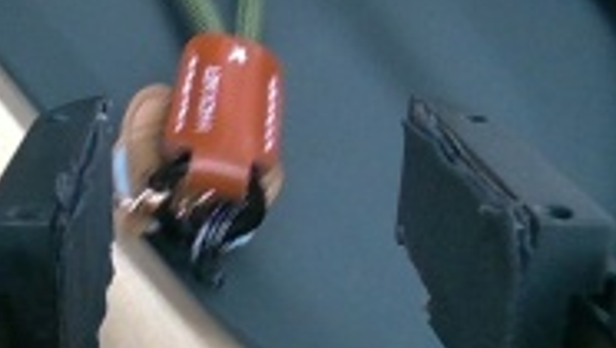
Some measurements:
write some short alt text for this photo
an orange-red tag on green cord between two dark gripper jaws.

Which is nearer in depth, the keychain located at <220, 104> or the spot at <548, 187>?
In the comparison between the keychain located at <220, 104> and the spot at <548, 187>, the closer to the camera is the spot at <548, 187>.

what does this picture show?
it shows a blurry close-up of a stitched orange-red tag on green cord, with a gripper's open black jaws at the edges.

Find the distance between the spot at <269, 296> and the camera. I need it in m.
Looking through the camera, the spot at <269, 296> is about 0.198 m away.

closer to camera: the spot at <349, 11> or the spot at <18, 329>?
Out of the spot at <349, 11> and the spot at <18, 329>, closest to the camera is the spot at <18, 329>.

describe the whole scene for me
a reddish-orange tag with white stitching and lettering is attached to green cords, with a brown piece and some dark and shiny bits around its lower end. two dark, worn gripper jaws sit on either side of the picture. behind them is a dark blue-grey surface, with a pale tan area at the lower left.

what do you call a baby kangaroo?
a joey

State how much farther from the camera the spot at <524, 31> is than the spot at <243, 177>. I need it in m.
Along the depth axis, the spot at <524, 31> lies beyond the spot at <243, 177> by 0.056 m.

